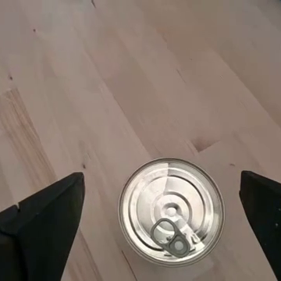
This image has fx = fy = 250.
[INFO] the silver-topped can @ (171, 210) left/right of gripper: Right
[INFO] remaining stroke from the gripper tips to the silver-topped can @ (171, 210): 8.0 cm
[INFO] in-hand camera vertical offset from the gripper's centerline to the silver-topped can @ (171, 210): Down: 7.2 cm
